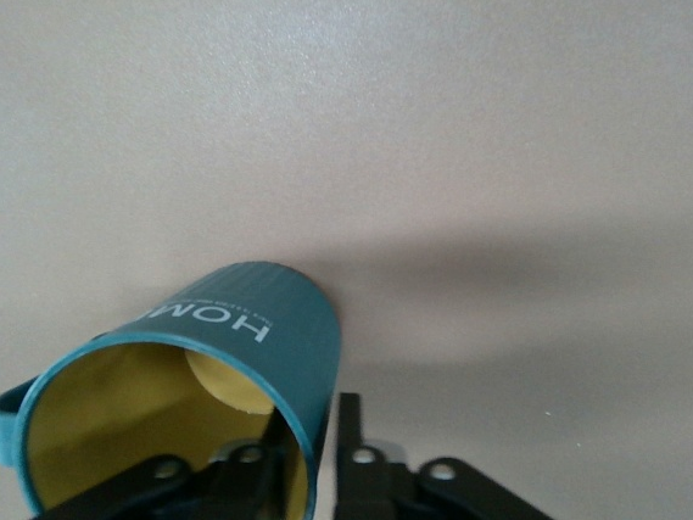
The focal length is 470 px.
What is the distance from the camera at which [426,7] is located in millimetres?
180

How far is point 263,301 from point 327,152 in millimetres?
72

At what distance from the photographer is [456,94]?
18.6 centimetres

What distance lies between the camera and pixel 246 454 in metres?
0.119

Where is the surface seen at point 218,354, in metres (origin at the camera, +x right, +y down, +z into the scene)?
(-0.032, 0.024, 0.120)

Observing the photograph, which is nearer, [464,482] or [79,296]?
[464,482]

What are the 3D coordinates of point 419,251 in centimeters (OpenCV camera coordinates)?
(3.1, -0.4, 20.1)

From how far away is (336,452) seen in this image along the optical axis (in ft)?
0.410

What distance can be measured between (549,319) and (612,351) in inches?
1.20

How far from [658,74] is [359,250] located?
13.5 cm

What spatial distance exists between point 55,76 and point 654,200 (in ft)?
0.838

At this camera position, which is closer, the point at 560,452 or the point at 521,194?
the point at 521,194

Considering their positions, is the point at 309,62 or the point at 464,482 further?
the point at 309,62

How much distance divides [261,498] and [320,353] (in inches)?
2.54

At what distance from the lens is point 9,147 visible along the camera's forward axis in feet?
0.684

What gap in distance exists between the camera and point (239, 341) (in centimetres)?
12.9

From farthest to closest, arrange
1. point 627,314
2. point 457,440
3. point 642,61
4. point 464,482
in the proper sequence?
point 457,440, point 627,314, point 642,61, point 464,482

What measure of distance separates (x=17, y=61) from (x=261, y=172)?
115 millimetres

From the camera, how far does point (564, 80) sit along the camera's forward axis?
18.0 cm

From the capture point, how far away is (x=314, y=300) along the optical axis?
0.193 meters

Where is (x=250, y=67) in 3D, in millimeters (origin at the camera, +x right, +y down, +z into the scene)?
(-39, -79, 191)

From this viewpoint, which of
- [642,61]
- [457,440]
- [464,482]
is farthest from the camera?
[457,440]

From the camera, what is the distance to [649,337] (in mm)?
199
